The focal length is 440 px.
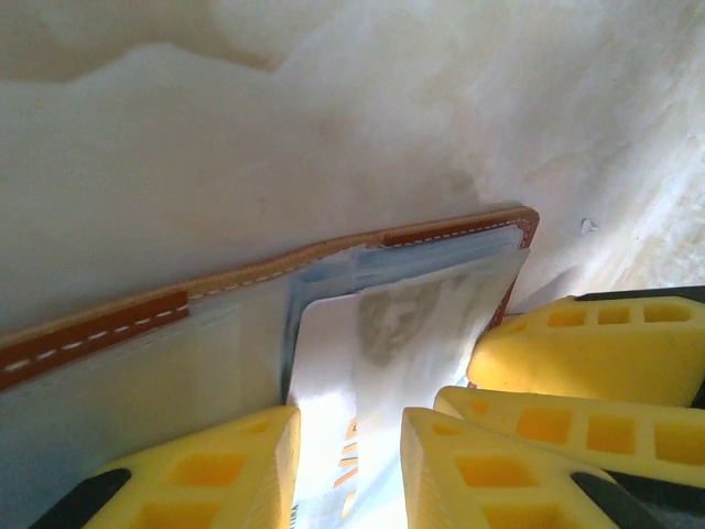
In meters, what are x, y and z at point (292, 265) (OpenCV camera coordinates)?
(-0.010, -0.001, 0.080)

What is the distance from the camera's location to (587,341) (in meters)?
0.11

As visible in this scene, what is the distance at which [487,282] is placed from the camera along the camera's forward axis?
118 millimetres

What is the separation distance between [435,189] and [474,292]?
0.03 meters

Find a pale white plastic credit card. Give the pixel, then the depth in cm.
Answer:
[381, 326], 9.8 cm

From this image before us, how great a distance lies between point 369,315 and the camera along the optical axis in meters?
0.09

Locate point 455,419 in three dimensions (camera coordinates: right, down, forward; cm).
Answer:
(2.1, 2.9, 8.2)

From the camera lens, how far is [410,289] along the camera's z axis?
0.324 feet

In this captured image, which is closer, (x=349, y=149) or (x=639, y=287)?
(x=349, y=149)

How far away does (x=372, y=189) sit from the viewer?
0.281 ft

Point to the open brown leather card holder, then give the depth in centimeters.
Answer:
(99, 331), 6.1 centimeters

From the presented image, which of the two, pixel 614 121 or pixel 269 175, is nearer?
pixel 269 175

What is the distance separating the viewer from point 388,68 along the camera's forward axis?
74 millimetres

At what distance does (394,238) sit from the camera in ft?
0.30

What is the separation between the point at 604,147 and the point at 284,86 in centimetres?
11.4

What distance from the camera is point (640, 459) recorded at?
0.07 m

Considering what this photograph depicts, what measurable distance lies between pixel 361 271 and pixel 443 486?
0.04 meters

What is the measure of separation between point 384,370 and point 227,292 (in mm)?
50

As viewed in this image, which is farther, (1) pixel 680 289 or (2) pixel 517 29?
(1) pixel 680 289
